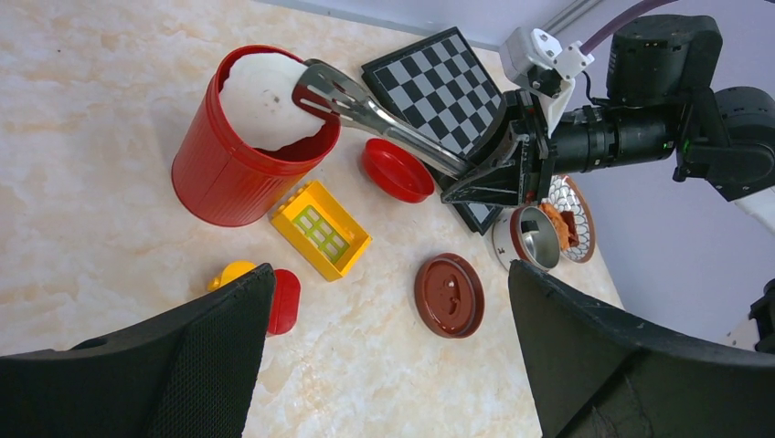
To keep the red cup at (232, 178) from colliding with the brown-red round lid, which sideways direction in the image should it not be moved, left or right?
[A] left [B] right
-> [B] right
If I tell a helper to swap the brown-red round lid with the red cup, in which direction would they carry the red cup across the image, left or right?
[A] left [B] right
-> [B] right
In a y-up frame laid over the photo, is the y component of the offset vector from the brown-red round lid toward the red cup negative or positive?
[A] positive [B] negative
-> [A] positive
